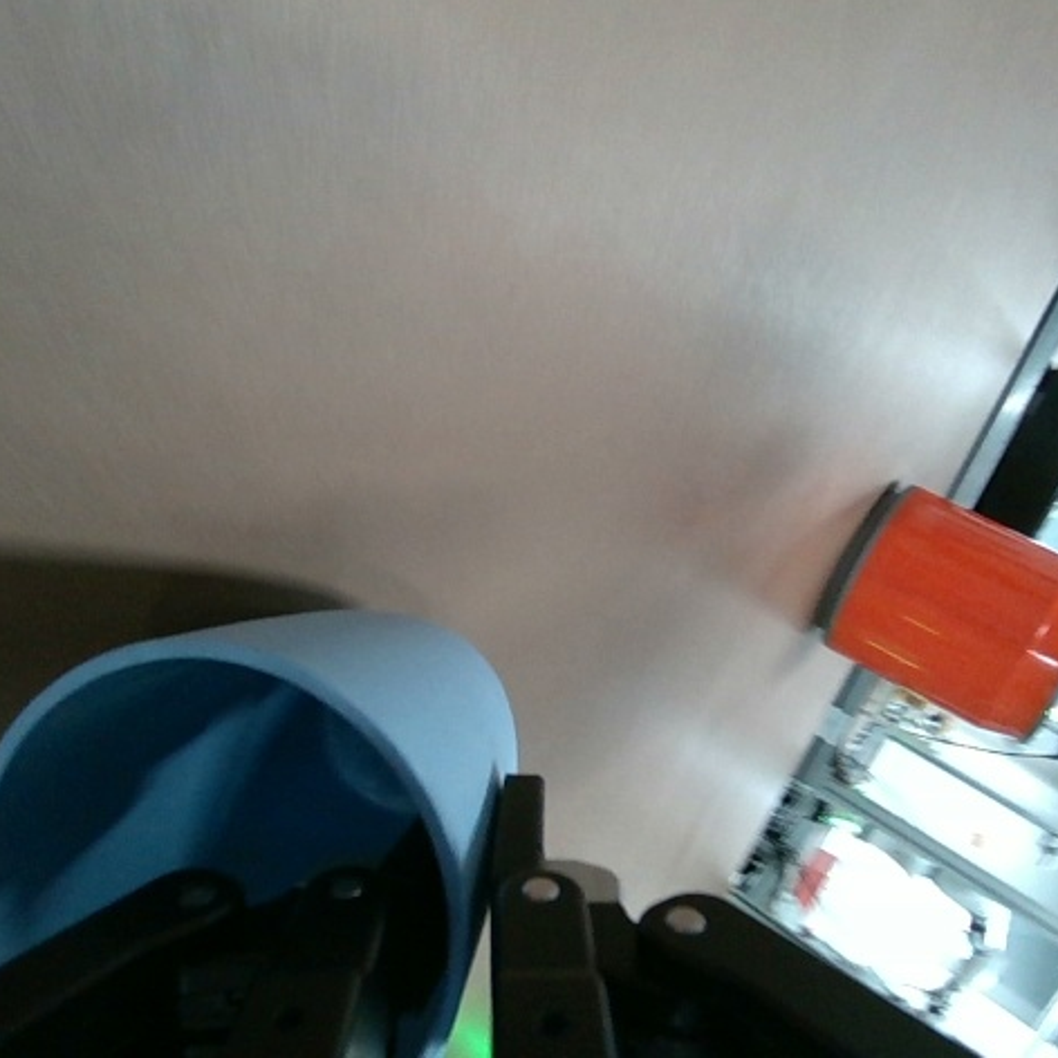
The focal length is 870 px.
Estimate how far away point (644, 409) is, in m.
0.30
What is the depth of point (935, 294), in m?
0.59
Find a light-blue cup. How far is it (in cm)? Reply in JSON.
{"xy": [270, 754], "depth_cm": 19.8}
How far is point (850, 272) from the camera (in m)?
0.42
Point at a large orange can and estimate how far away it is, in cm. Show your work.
Pixel: (942, 599)
Edge pixels: (919, 690), (1003, 527)
Size in the image = sqrt((1003 - 919)**2 + (690 - 527)**2) = 183 px
Actual size ~ 16.1 cm
Depth = focal length * actual size / size in the image = 870 * 16.1 / 183 = 76.5 cm
